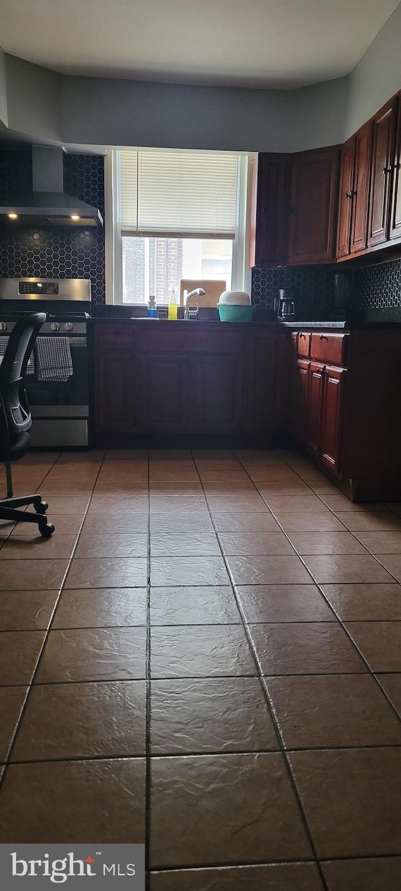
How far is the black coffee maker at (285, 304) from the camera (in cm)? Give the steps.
Opposite edges: (284, 288), (284, 321)
True size ≈ 24.1 cm
Size in the image = 321 - 288 = 33 px
Focal length ≈ 660 px
Distance from the camera = focal length · true size / size in the image = 660 · 24.1 / 33 = 482.0 cm
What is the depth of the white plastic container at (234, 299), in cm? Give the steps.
Opposite edges: (219, 297), (250, 299)
True size ≈ 22.2 cm
Size in the image = √((250 - 219)² + (299 - 297)²) = 31 px
Distance from the camera = focal length · true size / size in the image = 660 · 22.2 / 31 = 472.6 cm
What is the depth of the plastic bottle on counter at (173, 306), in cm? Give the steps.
Opposite edges: (172, 288), (172, 320)
True size ≈ 22.7 cm
Size in the image = 320 - 288 = 32 px
Distance from the camera = focal length · true size / size in the image = 660 · 22.7 / 32 = 468.2 cm
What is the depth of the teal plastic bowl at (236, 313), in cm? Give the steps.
Opposite edges: (218, 312), (254, 312)
True size ≈ 25.7 cm
Size in the image = 254 - 218 = 36 px
Distance from the camera = focal length · true size / size in the image = 660 · 25.7 / 36 = 471.2 cm
